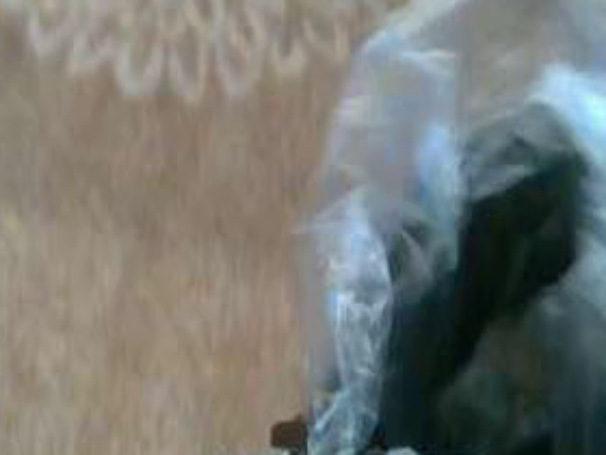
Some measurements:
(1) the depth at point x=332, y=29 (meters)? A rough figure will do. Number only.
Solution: 0.65
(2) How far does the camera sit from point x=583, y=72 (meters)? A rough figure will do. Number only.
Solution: 0.21
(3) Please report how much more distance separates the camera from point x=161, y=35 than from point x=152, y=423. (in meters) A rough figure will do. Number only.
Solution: 0.17
